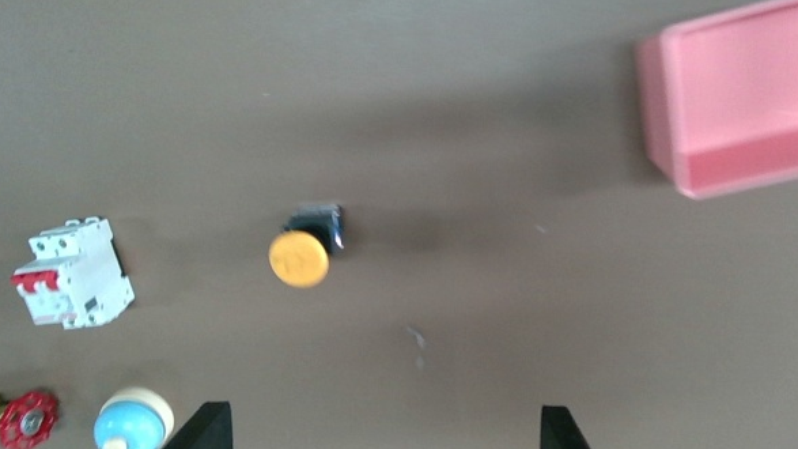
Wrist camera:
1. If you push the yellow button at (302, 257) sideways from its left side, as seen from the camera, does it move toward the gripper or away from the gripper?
Toward the gripper
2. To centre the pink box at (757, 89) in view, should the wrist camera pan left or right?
Right
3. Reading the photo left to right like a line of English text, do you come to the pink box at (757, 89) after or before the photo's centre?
After
